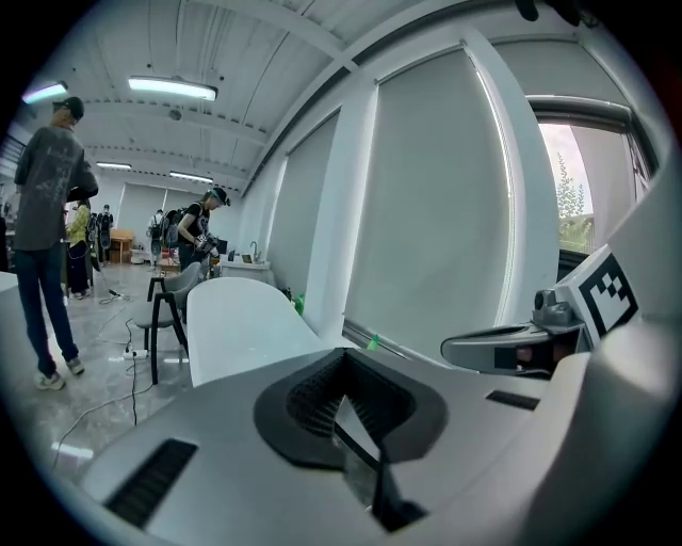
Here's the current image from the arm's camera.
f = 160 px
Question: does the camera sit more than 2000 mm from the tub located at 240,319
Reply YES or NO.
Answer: NO

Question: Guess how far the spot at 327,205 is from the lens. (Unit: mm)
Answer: 932 mm

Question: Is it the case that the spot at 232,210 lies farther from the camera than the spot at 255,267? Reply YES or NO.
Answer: YES

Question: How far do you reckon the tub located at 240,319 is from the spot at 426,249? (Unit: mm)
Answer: 1317 mm

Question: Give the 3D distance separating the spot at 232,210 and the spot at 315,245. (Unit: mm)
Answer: 4421 mm

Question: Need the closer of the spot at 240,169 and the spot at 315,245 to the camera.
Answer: The spot at 315,245

